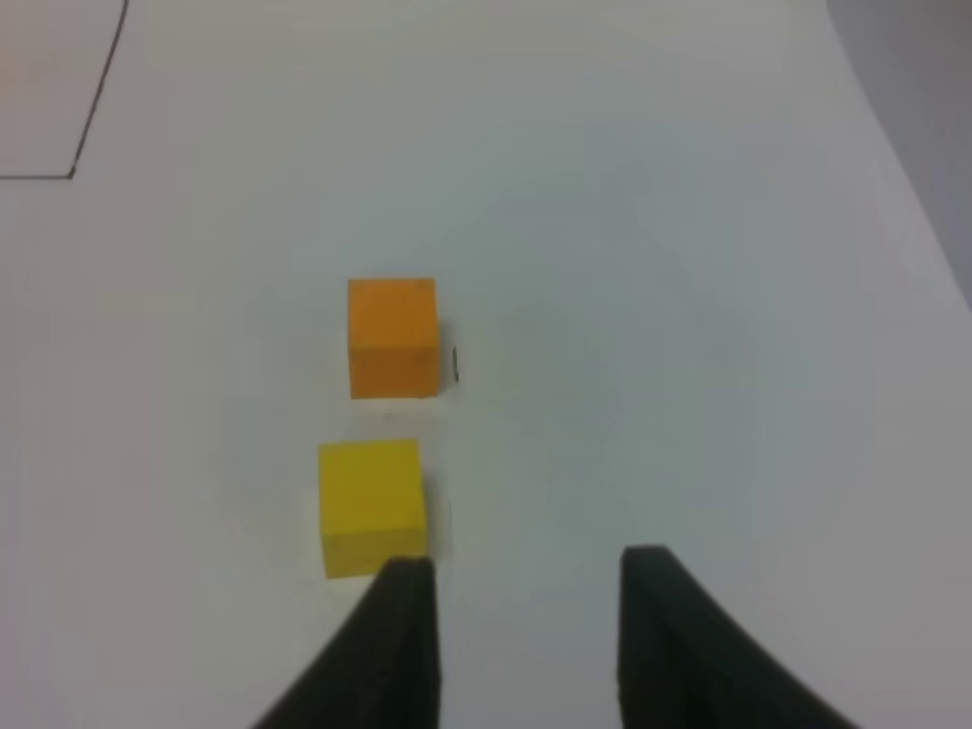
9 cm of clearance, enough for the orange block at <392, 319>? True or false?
true
